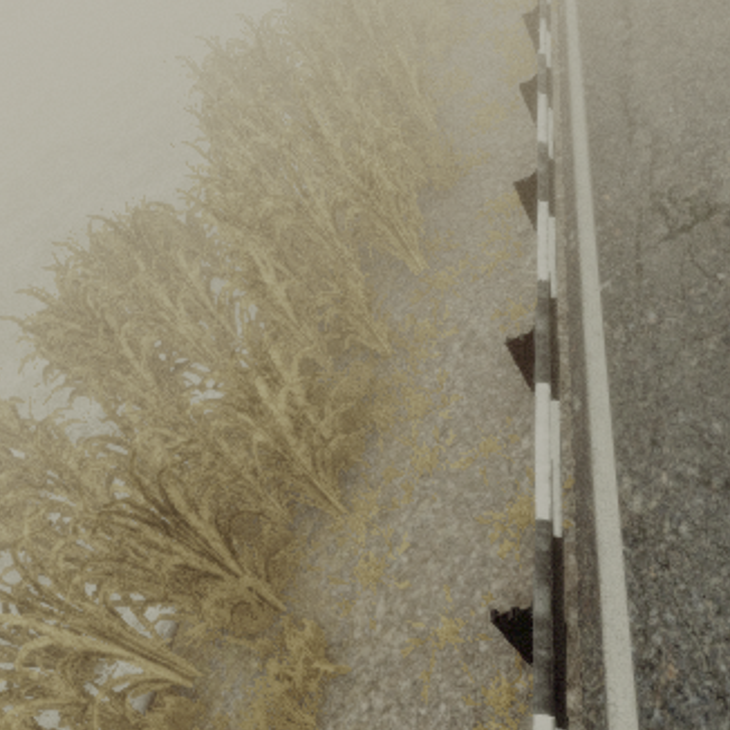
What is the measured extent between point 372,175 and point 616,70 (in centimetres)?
383

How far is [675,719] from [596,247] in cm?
401

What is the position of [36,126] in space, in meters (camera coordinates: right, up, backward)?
(-11.40, 8.55, -25.55)

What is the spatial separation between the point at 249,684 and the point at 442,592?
1.59 m

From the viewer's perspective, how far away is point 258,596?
19.2 feet

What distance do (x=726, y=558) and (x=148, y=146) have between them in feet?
53.2

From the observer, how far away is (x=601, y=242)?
6.59 metres

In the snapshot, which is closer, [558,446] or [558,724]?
[558,724]

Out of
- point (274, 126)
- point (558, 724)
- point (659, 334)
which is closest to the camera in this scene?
point (558, 724)

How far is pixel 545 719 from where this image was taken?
3.53m

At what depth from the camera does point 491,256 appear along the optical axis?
7.53 meters

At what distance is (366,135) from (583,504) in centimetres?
503

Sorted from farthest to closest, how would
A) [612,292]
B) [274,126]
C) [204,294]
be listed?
[274,126]
[204,294]
[612,292]

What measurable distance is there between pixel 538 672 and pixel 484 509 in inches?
79.1

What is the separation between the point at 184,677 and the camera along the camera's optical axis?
604 cm

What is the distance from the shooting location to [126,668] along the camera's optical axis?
700 cm

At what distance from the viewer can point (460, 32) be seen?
12.1 metres

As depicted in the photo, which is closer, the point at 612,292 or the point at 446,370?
the point at 612,292

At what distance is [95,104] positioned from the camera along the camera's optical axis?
77.7 ft

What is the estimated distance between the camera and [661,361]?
5373 millimetres

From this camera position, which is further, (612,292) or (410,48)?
(410,48)

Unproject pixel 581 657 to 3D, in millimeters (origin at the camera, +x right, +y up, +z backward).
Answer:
(1342, -1737, -4546)

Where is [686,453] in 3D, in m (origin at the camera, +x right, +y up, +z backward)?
(2.21, -0.58, -4.81)
